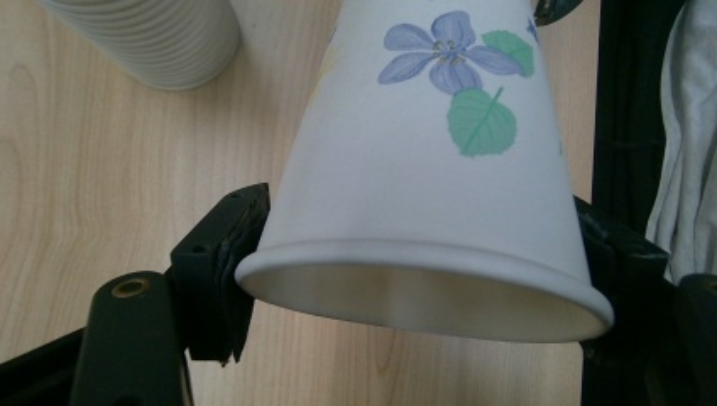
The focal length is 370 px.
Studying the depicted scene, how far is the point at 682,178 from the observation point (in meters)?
0.22

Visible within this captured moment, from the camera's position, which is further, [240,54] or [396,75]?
[240,54]

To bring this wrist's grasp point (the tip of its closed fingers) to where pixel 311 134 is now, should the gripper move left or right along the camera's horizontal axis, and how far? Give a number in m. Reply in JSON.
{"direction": "left", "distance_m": 0.019}

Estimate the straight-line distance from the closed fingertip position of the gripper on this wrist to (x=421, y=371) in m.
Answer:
0.14

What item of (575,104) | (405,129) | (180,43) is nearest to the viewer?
(405,129)

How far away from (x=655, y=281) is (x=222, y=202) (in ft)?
0.31

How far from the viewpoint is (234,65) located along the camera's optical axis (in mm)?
217

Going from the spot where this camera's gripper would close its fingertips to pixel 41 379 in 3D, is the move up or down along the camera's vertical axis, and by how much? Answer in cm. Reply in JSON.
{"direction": "down", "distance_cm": 2.3}

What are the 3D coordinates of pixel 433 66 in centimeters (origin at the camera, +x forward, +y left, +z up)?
(6.8, -1.4, 2.5)

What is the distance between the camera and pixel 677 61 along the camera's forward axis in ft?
0.77

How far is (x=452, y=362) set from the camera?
0.713 ft

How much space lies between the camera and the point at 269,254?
0.202 feet

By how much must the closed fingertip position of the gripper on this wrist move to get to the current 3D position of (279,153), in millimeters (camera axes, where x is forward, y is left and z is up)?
(103, 56, 37)

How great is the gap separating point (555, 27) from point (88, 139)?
294mm

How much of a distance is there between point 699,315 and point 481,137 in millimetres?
48

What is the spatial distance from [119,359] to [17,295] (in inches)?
8.36

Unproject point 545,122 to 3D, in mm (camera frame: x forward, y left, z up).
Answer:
(71, -37, 16)

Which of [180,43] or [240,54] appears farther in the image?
[240,54]

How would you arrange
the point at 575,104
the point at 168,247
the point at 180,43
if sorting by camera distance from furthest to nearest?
the point at 575,104, the point at 168,247, the point at 180,43

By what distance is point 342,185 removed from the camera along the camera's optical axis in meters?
0.06

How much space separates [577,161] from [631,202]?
48mm

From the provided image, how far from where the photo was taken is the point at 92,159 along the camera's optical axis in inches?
8.15

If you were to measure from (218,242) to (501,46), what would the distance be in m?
0.07

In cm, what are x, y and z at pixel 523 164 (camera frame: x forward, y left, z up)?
(6.4, -2.9, 0.7)

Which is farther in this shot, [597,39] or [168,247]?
[597,39]

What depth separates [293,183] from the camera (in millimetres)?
71

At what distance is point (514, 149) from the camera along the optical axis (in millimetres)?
64
